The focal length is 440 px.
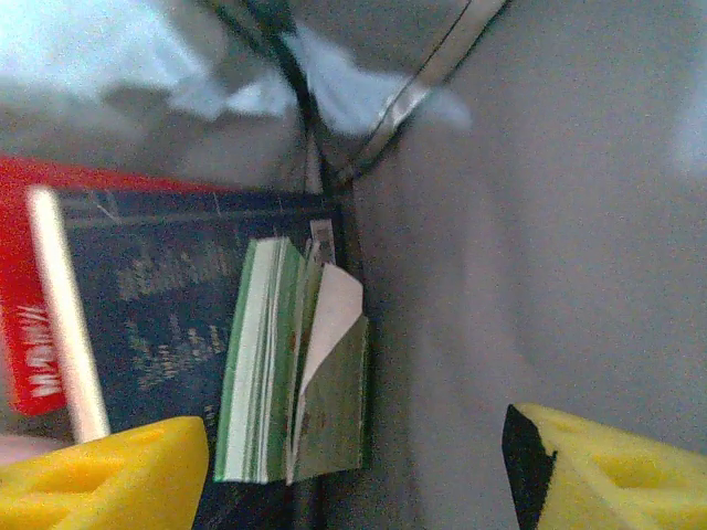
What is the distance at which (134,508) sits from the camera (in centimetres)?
6.3

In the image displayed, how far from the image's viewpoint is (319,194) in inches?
9.00

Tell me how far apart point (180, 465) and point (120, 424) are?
0.190 feet

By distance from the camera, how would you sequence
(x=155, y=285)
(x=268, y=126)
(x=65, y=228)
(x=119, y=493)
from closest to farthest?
(x=119, y=493)
(x=65, y=228)
(x=155, y=285)
(x=268, y=126)

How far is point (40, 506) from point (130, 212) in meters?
0.10

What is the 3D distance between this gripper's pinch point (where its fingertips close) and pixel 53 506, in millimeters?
54

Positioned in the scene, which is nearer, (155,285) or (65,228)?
(65,228)

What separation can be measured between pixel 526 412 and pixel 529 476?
0.01 meters

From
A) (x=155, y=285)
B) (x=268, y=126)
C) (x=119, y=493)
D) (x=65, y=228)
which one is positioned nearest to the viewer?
(x=119, y=493)

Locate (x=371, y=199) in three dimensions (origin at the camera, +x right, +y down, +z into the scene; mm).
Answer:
(14, -39, 253)

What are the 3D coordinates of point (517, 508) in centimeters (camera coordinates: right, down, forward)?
(3.5, 5.0, 8.8)

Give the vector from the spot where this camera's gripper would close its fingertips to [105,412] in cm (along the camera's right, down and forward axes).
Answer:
(-7.0, 0.7, 2.8)

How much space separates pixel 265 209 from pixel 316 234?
0.04 metres

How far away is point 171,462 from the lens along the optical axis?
76 mm

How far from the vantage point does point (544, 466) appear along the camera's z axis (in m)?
0.08

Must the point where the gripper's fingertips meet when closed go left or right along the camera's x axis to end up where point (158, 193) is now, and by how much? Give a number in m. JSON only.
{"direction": "left", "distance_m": 0.065}

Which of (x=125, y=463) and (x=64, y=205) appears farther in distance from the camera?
(x=64, y=205)

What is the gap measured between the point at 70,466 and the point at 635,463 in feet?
0.30

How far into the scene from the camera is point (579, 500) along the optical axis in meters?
0.07

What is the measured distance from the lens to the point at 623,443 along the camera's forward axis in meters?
0.07

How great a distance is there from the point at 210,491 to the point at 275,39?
0.696 ft

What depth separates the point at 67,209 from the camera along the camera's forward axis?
11.9 cm

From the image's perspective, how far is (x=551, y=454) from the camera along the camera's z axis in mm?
73

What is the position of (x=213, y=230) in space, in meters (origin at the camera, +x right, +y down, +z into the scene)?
(-0.050, -0.013, 0.163)

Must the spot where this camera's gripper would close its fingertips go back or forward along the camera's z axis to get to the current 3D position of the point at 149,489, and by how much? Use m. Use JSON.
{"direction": "back", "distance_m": 0.026}

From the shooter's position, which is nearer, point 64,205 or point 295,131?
point 64,205

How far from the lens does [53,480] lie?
67 millimetres
